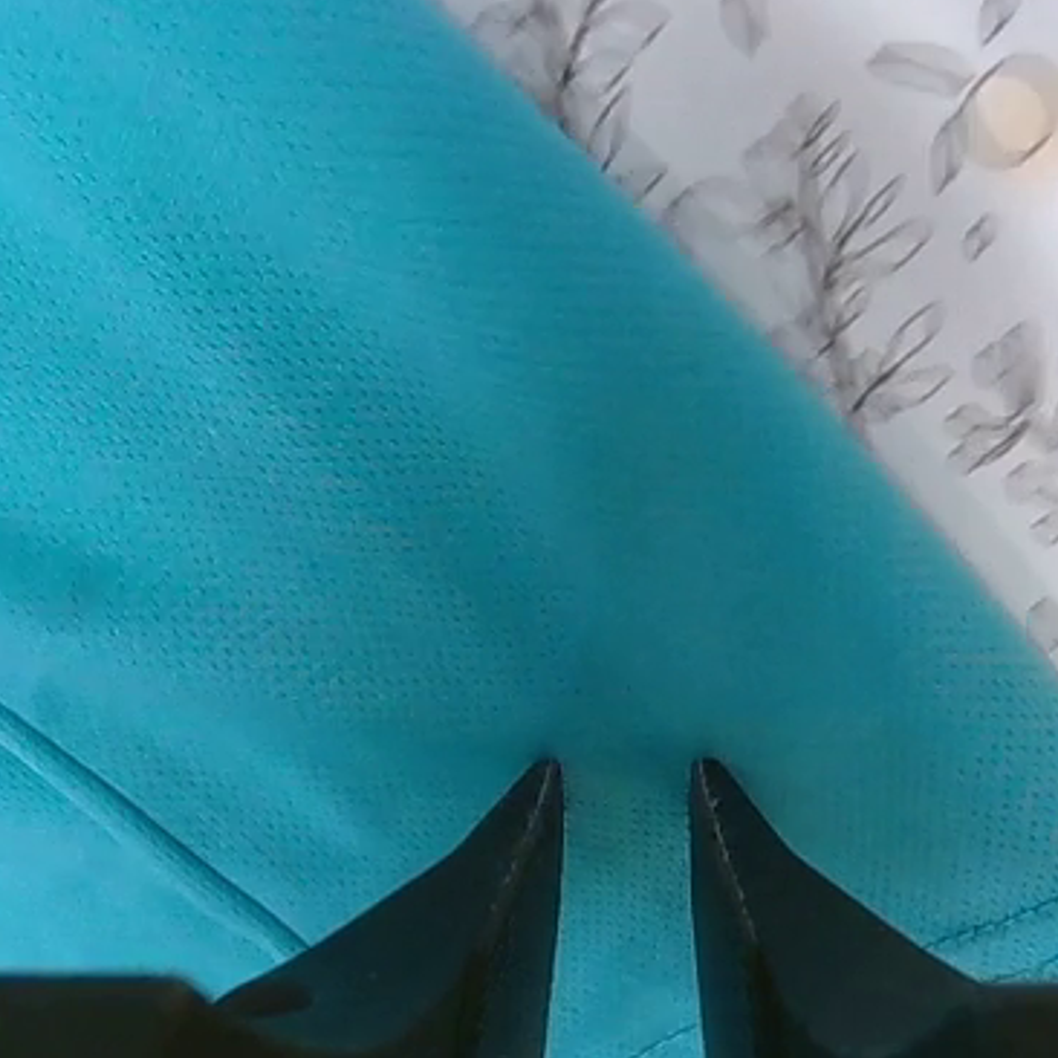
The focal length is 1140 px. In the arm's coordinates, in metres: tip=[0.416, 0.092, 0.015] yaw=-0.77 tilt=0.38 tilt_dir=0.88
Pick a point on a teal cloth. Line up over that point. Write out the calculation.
Teal cloth: pixel (232, 452)
Spot straight below the gripper: (624, 772)
Gap right in the picture ≈ -0.045 m
Gap up in the picture ≈ 0.045 m
Picture right, in the arm's axes = (cos(yaw), sin(yaw)) = (cos(-0.77), sin(-0.77)) = (0.718, -0.696)
Picture up, in the arm's axes = (-sin(yaw), cos(yaw)) = (0.696, 0.718)
Move = gap right · picture right + gap up · picture up = -0.045 · (0.718, -0.696) + 0.045 · (0.696, 0.718) = (-0.001, 0.064) m
Target = tip + move = (0.416, 0.092) + (-0.001, 0.064) = (0.415, 0.156) m
Length of the move = √((-0.001)² + 0.064²) = 0.064 m
Lined up already (within 0.02 m)? 0.064 ≥ 0.02, so no
